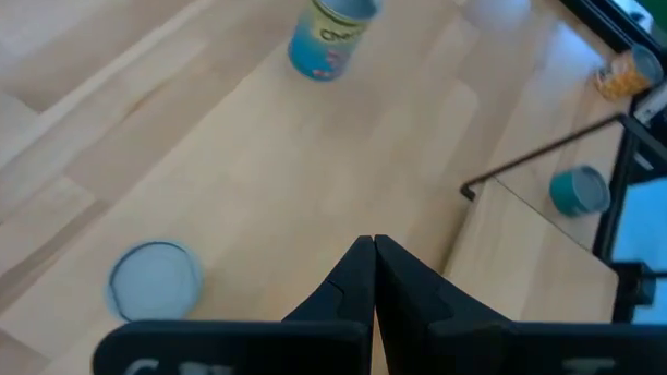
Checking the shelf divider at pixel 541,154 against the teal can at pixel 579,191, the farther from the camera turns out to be the teal can.
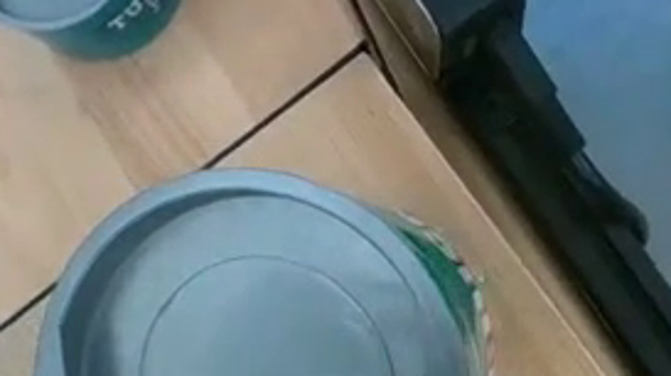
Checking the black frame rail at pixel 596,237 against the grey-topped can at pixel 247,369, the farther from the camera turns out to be the black frame rail.
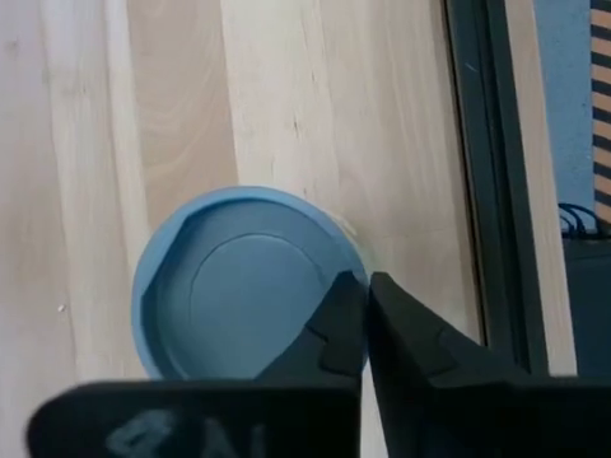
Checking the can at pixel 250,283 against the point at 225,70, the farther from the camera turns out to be the point at 225,70.
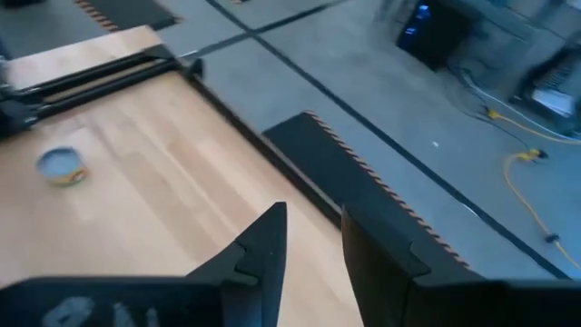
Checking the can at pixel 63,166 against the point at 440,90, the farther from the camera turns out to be the point at 440,90.
